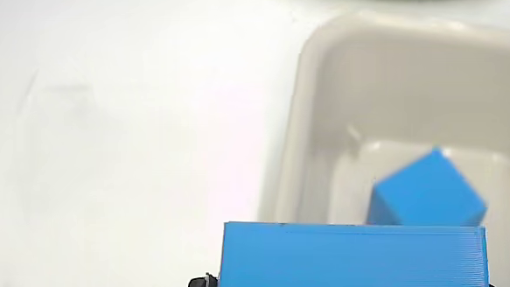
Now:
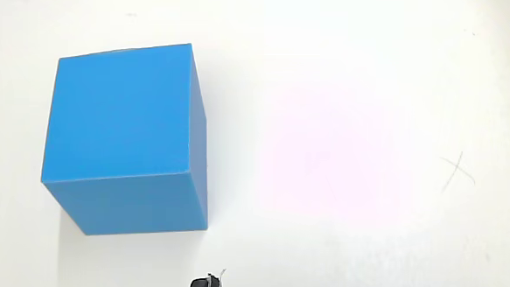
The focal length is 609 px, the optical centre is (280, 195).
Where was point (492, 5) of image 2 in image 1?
out of view
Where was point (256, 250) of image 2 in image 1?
out of view
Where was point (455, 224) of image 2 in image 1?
out of view
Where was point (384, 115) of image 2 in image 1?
out of view
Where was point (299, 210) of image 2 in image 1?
out of view
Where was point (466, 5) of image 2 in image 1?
out of view
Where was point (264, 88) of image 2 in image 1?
out of view
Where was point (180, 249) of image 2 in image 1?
out of view
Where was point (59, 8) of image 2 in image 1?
out of view
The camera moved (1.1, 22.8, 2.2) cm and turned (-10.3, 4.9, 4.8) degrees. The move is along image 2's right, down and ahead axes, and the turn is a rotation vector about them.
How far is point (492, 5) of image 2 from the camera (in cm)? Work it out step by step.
In image 1: out of view, so can't triangulate
Depth: about 27.2 cm
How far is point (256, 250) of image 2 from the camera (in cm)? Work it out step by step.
In image 1: out of view, so can't triangulate
Depth: about 22.0 cm
